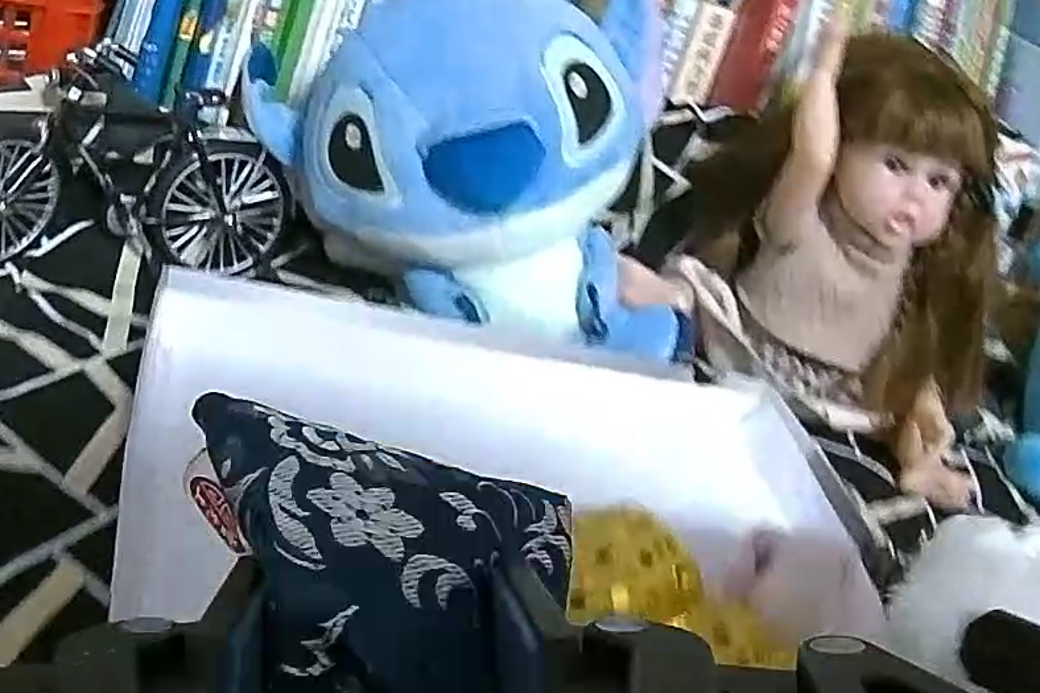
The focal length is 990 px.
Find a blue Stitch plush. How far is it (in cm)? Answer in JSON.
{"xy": [474, 160], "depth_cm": 38.6}
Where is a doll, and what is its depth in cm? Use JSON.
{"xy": [871, 264], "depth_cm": 49.5}
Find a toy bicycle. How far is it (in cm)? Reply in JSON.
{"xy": [120, 185], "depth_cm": 45.5}
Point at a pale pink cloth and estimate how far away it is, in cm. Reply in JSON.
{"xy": [771, 553], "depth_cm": 34.5}
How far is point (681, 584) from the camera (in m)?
0.318
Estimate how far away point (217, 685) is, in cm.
9.6
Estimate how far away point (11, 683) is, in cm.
8.9
